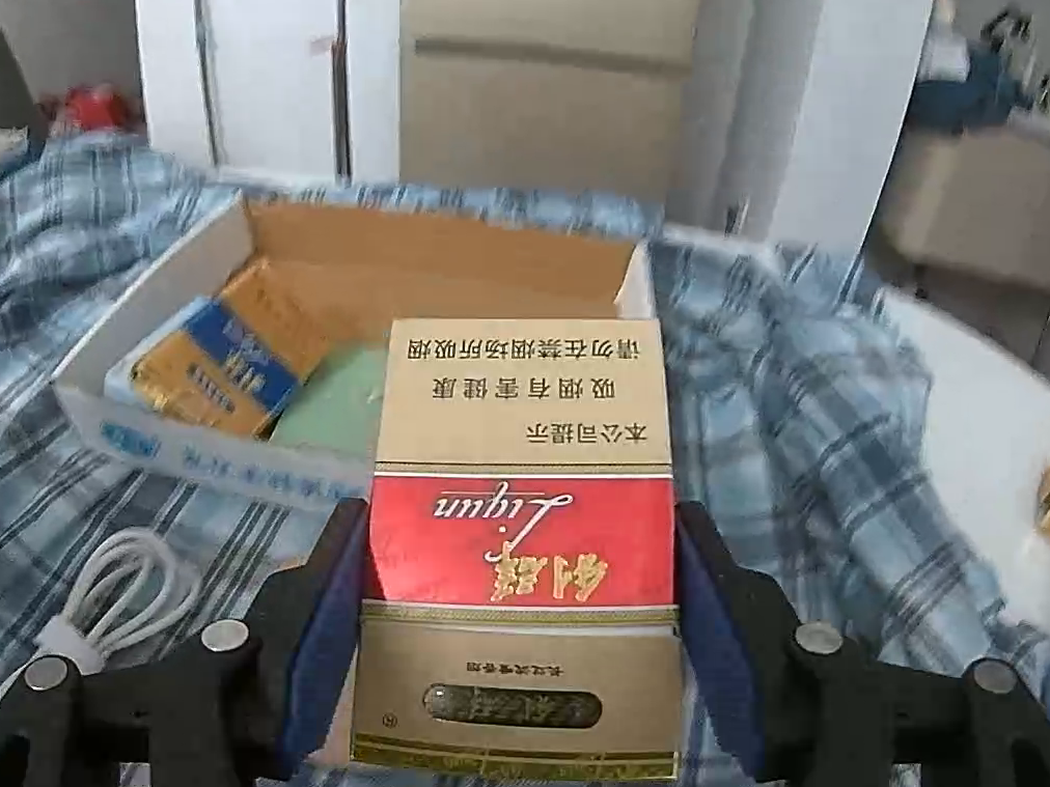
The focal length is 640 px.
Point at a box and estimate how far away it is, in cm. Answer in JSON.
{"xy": [518, 618], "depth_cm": 10.1}
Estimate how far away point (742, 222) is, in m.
1.444
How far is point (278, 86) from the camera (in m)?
1.559
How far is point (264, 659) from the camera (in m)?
0.072
